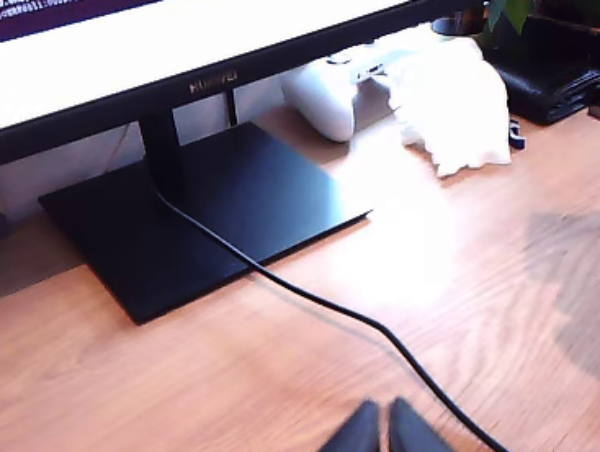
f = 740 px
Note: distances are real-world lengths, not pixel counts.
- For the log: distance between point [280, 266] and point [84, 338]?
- Between point [280, 266] and point [84, 338], the distance is 12.8 cm.
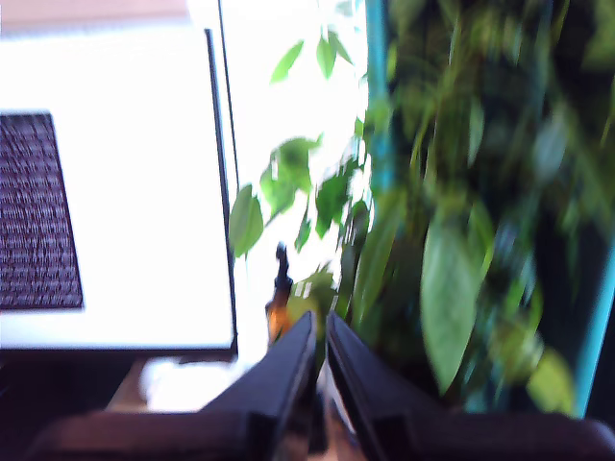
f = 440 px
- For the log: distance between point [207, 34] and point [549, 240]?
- Between point [207, 34] and point [549, 240], the distance is 36.4 cm.
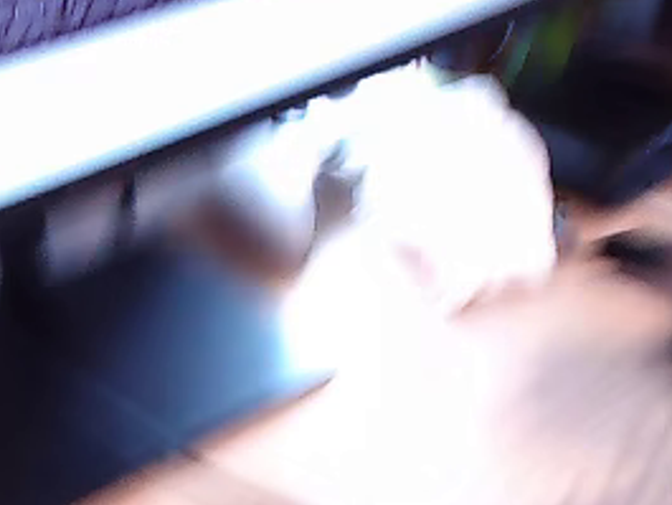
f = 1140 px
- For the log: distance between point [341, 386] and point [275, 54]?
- Between point [341, 386] and point [275, 54], the distance is 15.8 cm.
